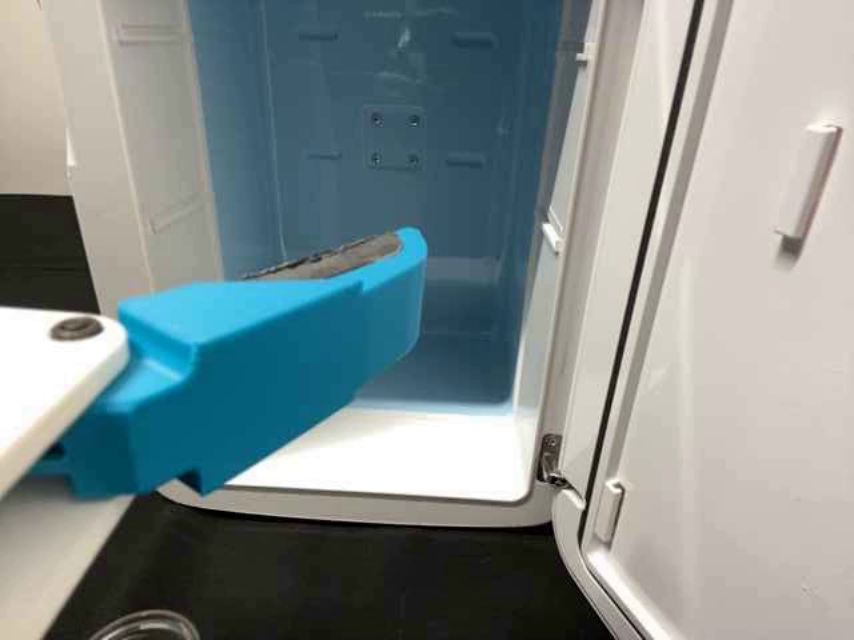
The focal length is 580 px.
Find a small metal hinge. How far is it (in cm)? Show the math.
Location: (550, 450)
Opposite edges: (552, 435), (552, 484)
Size in pixels = 484 − 435 = 49 px
Physical size ≈ 2.7 cm
Distance from the camera = focal length × physical size / size in pixels = 580 × 2.7 / 49 = 32.0 cm
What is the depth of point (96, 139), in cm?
28.2
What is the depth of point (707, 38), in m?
0.207
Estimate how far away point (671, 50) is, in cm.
22.1
